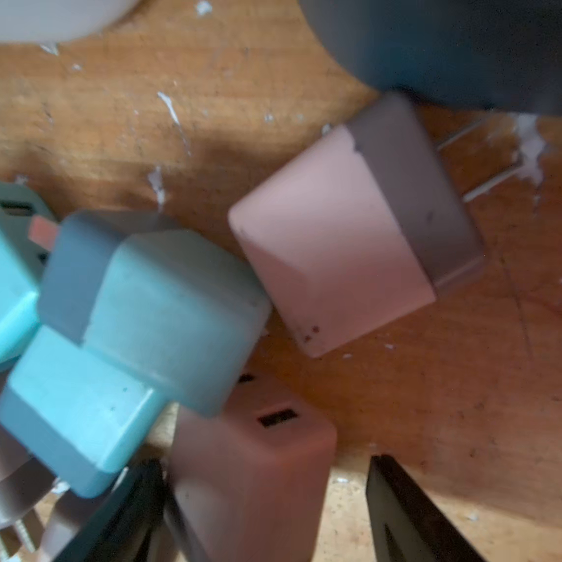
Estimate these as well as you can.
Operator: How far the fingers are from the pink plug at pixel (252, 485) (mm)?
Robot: 26
